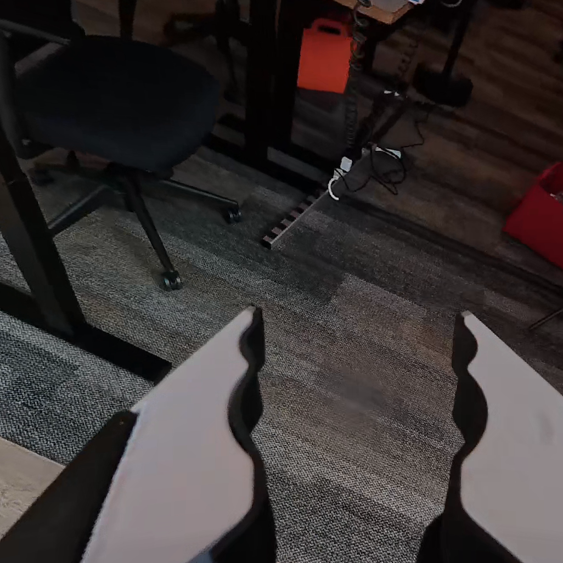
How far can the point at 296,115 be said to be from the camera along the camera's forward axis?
2357mm

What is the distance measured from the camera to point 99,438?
0.089 meters

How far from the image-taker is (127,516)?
71mm

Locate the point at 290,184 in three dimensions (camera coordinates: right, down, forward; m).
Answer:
(0.069, -0.376, 1.967)

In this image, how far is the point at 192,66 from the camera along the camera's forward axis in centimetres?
150.0

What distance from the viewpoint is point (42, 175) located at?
1766 millimetres

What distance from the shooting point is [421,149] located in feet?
7.609

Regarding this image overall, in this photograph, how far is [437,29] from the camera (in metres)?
3.515

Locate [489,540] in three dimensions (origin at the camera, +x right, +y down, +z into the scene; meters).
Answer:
(0.031, 0.039, 0.057)

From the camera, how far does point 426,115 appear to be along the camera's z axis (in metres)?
2.577

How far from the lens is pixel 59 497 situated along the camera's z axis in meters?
0.076
